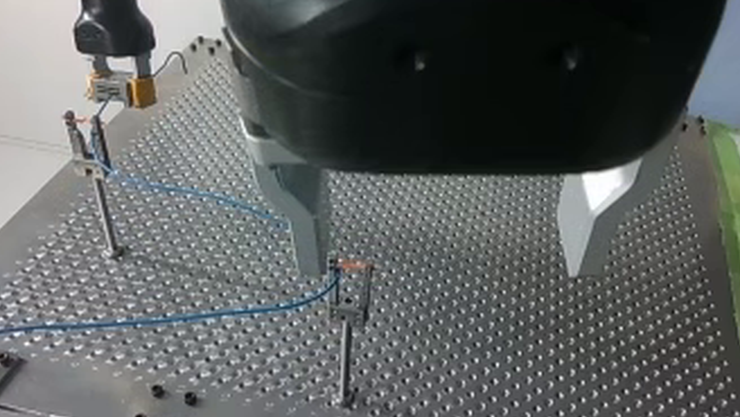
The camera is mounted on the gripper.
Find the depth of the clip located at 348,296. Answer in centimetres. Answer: 54 centimeters
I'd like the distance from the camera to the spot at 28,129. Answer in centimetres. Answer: 200 centimeters
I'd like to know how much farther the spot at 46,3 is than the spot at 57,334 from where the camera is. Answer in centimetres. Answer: 109 centimeters
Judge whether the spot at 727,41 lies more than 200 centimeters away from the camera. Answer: No
